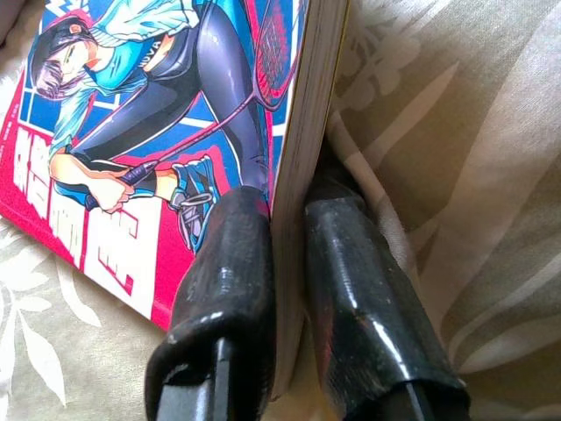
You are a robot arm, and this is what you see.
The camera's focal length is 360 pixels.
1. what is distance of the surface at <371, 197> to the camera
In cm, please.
9.0
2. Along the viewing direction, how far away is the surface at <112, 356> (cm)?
13.7
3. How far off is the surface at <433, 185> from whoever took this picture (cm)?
9.1
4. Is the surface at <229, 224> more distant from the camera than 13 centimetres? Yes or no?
No.
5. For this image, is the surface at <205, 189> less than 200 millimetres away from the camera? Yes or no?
Yes.
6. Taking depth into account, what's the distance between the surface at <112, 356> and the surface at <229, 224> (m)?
0.103
